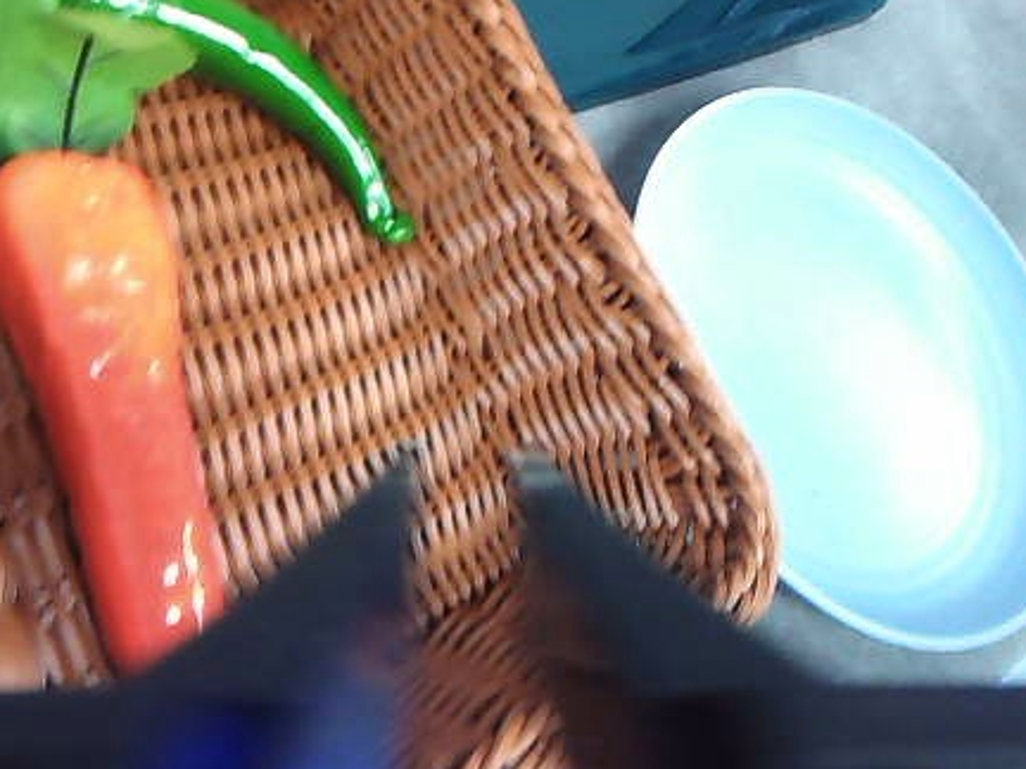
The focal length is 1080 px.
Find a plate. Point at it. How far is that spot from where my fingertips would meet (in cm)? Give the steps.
Where the fingertips would meet: pixel (468, 480), depth: about 13.3 cm
Plate: pixel (865, 309), depth: about 40.8 cm
Forward = object depth - fingertip depth = 40.8 - 13.3 = 27.5 cm
Right of the fingertips: about 15.0 cm
Down from the fingertips: about -0.9 cm
Distance = sqrt(forward^2 + right^2 + down^2) = sqrt(27.5^2 + 15.0^2 + (-0.9)^2) = 31.3 cm
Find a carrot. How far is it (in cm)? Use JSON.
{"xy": [67, 226], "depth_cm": 24.0}
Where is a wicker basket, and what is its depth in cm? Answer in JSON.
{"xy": [516, 326], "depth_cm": 30.5}
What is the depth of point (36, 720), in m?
0.055
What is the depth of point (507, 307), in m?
0.306
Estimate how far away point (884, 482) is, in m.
0.378
